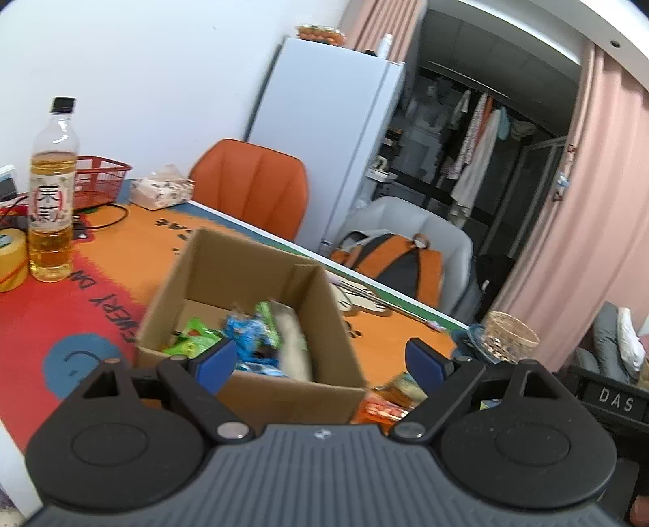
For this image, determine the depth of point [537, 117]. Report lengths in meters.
about 2.17 meters
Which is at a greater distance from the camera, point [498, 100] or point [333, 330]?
point [498, 100]
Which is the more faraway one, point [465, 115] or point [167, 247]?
point [465, 115]
